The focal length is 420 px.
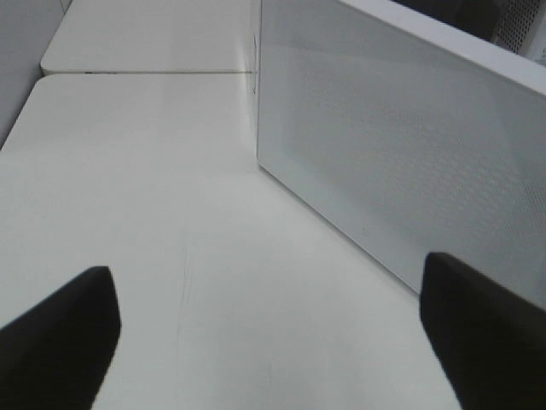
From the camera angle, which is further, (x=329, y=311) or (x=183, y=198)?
(x=183, y=198)

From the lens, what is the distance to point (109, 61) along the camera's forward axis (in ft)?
2.36

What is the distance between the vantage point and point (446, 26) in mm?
304

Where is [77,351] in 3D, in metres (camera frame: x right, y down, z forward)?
(-0.045, 0.038, 0.098)

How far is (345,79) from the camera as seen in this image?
365 millimetres

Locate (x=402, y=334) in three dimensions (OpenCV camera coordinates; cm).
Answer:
(12.5, 14.1, 40.5)

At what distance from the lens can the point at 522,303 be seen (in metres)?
0.09

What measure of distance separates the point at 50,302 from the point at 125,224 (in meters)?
0.41

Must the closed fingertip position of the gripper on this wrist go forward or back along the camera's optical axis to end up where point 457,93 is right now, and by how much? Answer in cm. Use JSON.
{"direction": "forward", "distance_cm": 17.1}

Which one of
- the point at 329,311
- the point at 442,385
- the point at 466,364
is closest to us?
the point at 466,364

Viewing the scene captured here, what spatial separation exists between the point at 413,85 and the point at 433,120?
30mm

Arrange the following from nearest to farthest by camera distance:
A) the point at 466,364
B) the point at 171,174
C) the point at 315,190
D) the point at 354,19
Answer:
the point at 466,364 < the point at 354,19 < the point at 315,190 < the point at 171,174

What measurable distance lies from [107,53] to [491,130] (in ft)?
2.14

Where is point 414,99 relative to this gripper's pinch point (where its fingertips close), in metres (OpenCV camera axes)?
(0.108, -0.097, 0.200)

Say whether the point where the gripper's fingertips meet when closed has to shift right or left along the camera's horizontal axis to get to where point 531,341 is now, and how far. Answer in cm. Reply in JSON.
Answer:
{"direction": "right", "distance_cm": 4.6}

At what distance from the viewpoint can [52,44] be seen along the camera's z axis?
29.48 inches

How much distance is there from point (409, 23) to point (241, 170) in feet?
0.97

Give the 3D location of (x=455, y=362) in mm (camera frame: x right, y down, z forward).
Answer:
(45, 43, 105)

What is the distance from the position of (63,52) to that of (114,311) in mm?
738

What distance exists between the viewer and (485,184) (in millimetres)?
307

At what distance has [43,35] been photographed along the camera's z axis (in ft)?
2.38

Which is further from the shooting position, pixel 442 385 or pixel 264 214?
pixel 264 214

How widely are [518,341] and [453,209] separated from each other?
0.923 ft

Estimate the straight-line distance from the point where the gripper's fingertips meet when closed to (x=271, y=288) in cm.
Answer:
32.2

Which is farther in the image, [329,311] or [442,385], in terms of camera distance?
[329,311]

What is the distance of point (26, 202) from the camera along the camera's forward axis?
50.5cm

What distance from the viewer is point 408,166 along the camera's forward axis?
0.36 metres
